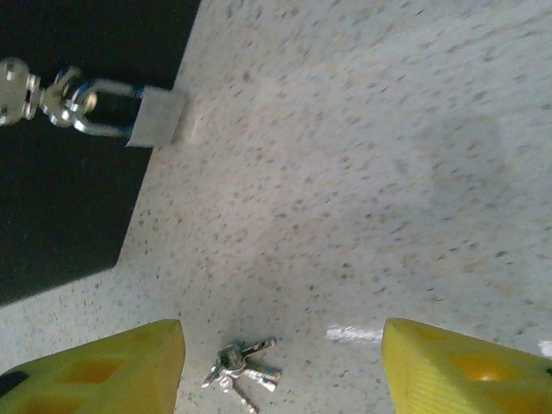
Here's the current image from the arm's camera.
Depth-wise, which is further back, pixel (383,72) or the box at (69,207)? the box at (69,207)
i need the depth for pixel (381,185)
Don't use digits. fourteen centimetres
How far is pixel (307,50) from me, looking through this camera? Don't use digits. fifteen centimetres
What's the length of the vector from the box at (69,207) to pixel (383,72)? Don't use digits. sixteen centimetres
Which is the closer of the two, pixel (72,88) or pixel (233,69)? pixel (72,88)
What's the straight distance from pixel (72,88) over to pixel (307,50)? Don't use digits. ten centimetres
